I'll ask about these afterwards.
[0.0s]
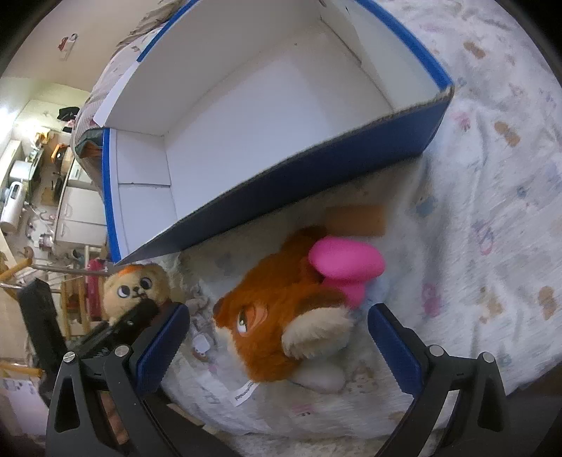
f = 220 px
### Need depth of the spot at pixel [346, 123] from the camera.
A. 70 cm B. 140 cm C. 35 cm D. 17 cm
D

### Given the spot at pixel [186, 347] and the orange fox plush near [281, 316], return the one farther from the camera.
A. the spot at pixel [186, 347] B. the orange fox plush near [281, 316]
A

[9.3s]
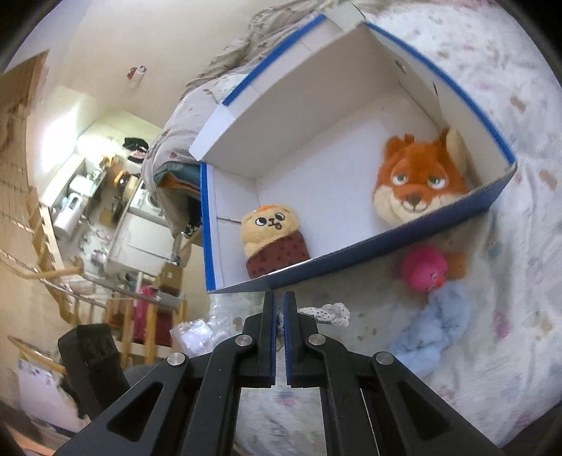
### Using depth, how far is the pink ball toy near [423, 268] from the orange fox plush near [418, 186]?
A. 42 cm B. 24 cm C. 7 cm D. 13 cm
C

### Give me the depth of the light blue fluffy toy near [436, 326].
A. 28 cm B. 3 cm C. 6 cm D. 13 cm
D

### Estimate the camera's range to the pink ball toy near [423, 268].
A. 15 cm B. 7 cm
A

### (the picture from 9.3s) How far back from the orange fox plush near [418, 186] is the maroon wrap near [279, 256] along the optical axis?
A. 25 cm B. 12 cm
B

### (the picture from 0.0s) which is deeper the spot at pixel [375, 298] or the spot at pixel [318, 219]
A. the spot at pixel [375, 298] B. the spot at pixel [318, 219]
B

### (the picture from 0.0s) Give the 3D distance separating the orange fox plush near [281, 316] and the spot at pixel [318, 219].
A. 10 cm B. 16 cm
A

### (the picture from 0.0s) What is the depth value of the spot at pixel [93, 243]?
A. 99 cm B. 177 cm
B

